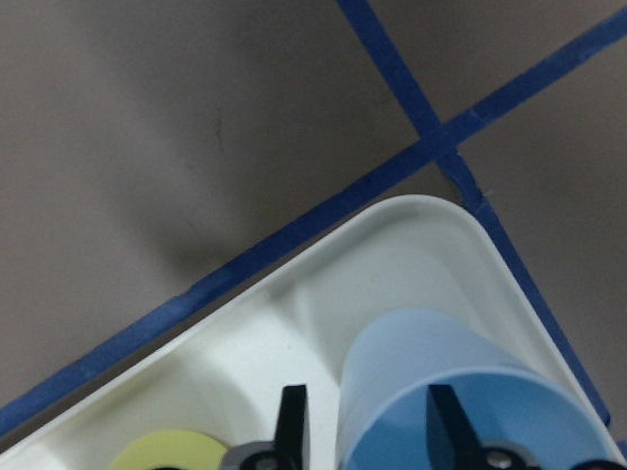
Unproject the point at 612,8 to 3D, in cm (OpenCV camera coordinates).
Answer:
(11.7, -8.8, 19.8)

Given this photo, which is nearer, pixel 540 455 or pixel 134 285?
pixel 540 455

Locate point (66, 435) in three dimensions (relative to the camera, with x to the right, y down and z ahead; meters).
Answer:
(-0.099, 0.081, 0.212)

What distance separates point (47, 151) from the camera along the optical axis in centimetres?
19.6

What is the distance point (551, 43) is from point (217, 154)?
136 millimetres

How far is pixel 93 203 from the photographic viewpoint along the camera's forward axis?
0.20m

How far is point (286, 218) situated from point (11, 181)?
0.10 meters

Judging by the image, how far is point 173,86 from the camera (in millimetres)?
194

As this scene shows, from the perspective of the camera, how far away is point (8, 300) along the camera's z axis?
20.4 cm

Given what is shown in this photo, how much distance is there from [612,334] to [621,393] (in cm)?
2.8

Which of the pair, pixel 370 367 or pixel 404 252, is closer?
pixel 370 367

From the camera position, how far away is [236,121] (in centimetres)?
19.8

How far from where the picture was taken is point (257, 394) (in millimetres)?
214

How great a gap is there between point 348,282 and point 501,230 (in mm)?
66

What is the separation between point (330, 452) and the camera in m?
0.22

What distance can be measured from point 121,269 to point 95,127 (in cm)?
5.5

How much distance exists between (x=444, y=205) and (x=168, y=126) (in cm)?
10.9

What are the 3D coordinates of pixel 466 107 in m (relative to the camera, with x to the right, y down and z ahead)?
(0.060, -0.050, 0.201)

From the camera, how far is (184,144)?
0.20 m

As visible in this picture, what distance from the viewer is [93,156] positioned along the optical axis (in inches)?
7.76
